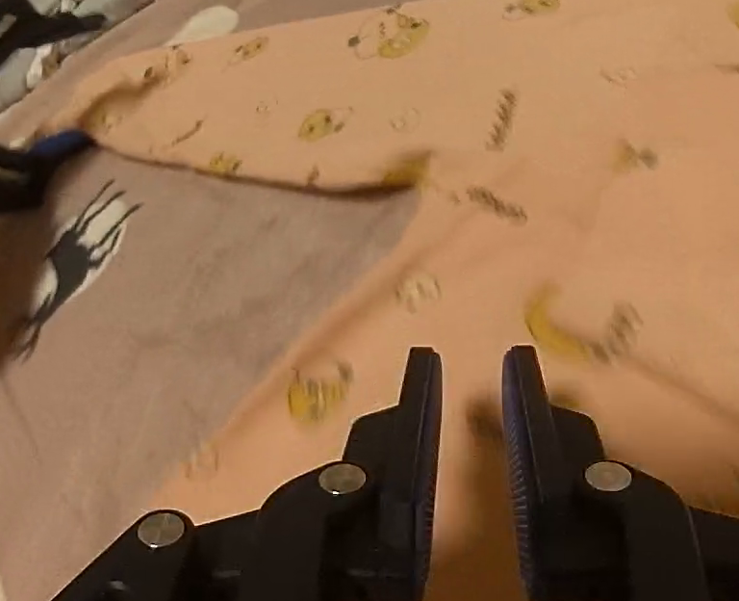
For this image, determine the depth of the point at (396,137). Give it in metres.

0.241 metres or so.

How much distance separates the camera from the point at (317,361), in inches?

It's about 7.6 inches away.

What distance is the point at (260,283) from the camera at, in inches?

About 9.0 inches from the camera.

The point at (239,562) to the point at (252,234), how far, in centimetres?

About 18.5 centimetres.

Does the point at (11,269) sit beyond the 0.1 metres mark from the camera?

Yes

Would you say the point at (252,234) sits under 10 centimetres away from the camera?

No

